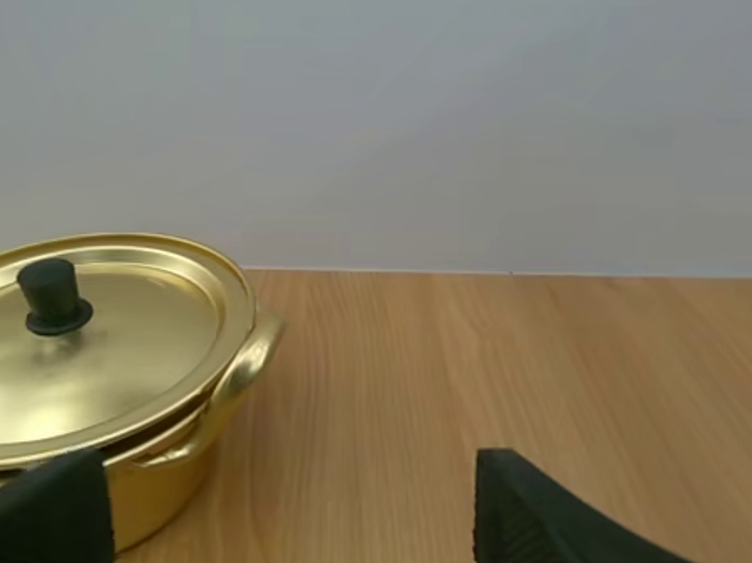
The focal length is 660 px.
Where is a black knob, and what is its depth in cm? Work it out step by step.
Location: (56, 297)
Opposite edges: (45, 261), (64, 334)
Span in pixels = √((64 - 45)² + (334 - 261)²) = 75 px
Real span ≈ 3.2 cm
Distance from the camera = focal length · real span / span in pixels = 660 · 3.2 / 75 = 28.2 cm
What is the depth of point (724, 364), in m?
0.41
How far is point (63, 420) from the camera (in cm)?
23.6
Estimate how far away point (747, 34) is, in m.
0.41
